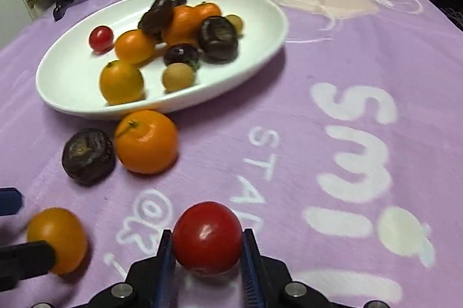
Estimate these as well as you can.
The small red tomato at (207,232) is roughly 1.1 inches across.
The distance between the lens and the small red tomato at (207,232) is 4.1 inches.
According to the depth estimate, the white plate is 10.0 inches from the camera.
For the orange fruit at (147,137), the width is 1.5 inches.
